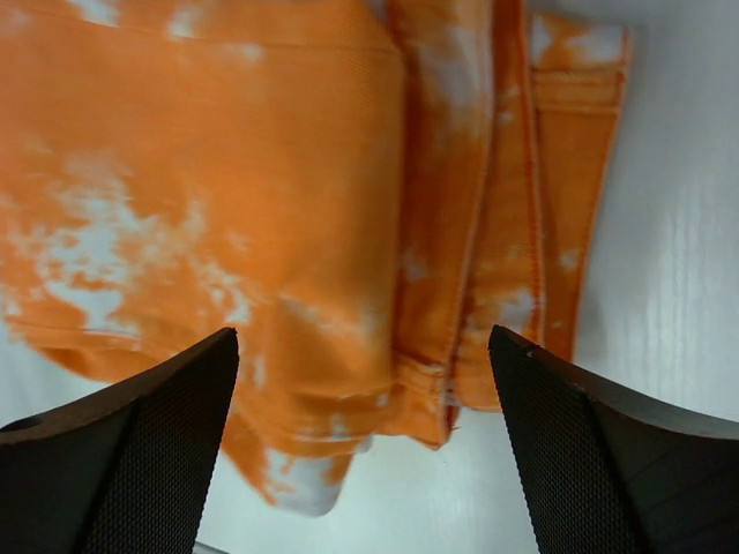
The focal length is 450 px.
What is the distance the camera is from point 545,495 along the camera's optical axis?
107 mm

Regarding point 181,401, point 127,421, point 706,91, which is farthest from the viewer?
point 706,91

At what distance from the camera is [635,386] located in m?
0.20

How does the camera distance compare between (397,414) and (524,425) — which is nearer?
(524,425)

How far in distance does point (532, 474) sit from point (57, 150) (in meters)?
0.28

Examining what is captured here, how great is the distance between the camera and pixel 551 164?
0.571 ft

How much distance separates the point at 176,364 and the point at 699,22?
0.20 m

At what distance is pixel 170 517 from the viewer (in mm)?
100

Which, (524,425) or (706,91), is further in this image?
(706,91)

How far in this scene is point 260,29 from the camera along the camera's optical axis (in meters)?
0.16

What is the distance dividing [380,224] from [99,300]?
197 millimetres

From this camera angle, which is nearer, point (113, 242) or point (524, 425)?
point (524, 425)

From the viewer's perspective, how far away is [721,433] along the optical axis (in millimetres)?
66

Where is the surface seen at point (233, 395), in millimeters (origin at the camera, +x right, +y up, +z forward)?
(-64, -56, 216)

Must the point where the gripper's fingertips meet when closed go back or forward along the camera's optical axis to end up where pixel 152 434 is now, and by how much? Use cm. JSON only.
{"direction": "back", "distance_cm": 5.7}

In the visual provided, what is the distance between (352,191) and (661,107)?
116 millimetres

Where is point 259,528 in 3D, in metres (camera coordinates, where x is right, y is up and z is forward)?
(-0.086, -0.199, 0.357)

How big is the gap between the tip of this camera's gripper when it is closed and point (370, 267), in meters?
0.04

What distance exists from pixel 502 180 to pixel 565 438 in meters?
0.11

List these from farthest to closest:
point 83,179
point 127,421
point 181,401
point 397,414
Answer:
1. point 83,179
2. point 397,414
3. point 181,401
4. point 127,421

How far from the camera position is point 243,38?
6.49 inches

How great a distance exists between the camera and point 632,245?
180 mm

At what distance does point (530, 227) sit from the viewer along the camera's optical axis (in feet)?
0.59

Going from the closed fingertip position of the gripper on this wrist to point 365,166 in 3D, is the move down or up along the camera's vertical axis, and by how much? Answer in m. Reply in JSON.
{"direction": "up", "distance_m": 0.061}

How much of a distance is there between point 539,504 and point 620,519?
0.130ft

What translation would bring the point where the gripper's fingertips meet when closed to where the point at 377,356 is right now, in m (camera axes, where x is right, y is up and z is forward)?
(0.006, -0.010, 0.032)

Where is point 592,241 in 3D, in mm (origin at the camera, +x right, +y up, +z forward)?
(93, 15, 186)
